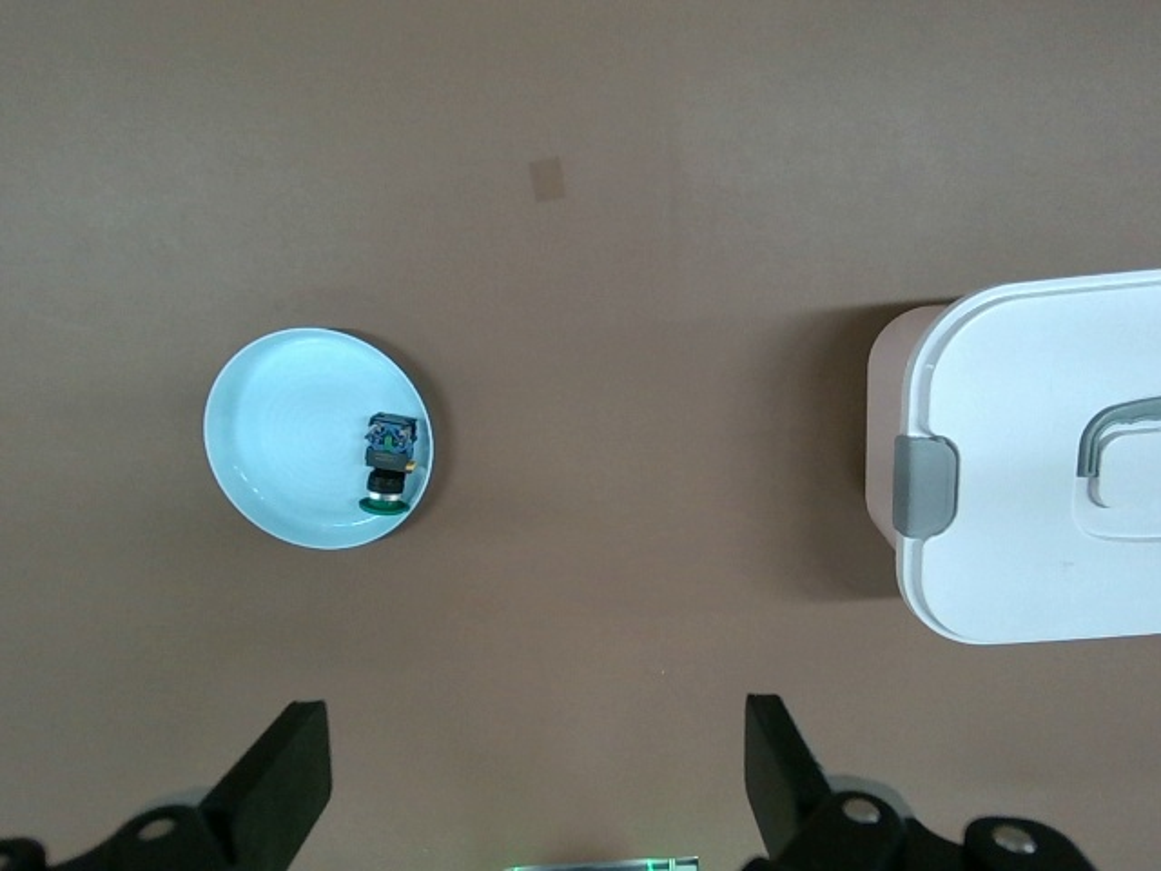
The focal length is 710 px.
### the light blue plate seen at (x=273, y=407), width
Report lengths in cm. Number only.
18.7

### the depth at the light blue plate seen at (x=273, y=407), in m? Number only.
0.573

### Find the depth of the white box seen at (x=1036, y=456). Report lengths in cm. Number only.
42.8

